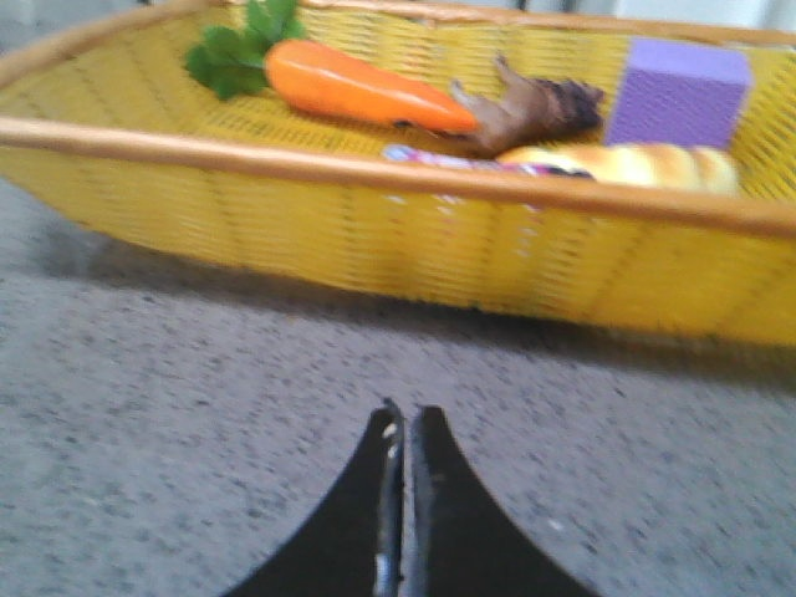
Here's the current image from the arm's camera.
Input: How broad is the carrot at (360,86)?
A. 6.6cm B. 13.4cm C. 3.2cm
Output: C. 3.2cm
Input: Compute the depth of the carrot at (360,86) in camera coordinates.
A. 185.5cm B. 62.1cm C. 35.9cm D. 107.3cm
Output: C. 35.9cm
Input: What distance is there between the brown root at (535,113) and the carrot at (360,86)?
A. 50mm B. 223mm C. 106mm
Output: C. 106mm
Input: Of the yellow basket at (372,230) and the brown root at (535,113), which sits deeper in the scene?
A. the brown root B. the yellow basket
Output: A. the brown root
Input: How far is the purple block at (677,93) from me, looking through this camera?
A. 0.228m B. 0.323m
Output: B. 0.323m
